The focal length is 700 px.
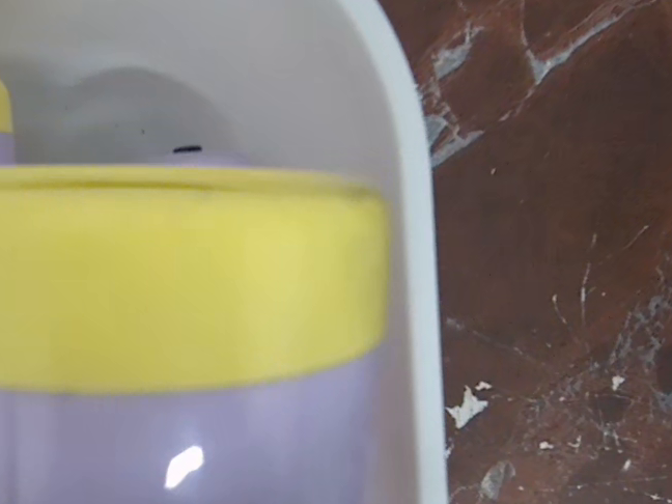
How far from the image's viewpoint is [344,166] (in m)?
0.138

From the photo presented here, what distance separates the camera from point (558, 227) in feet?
0.772

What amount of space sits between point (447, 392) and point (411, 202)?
3.92 inches

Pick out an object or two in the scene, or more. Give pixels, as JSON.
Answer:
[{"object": "purple torch", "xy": [88, 494]}]

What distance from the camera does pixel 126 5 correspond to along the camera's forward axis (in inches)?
5.35

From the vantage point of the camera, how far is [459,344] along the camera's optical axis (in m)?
0.219

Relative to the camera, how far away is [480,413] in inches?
8.77

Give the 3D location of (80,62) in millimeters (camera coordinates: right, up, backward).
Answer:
(-58, 41, -155)

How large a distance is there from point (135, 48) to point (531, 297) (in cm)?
13.6

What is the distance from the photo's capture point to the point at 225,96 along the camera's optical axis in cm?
15.5

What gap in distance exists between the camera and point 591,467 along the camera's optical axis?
0.796 ft

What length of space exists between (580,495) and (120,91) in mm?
179

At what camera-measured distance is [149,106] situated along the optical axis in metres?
0.166

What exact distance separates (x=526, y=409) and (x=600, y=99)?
87mm

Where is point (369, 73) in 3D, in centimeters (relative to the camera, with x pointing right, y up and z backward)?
(0.4, 2.8, -12.9)
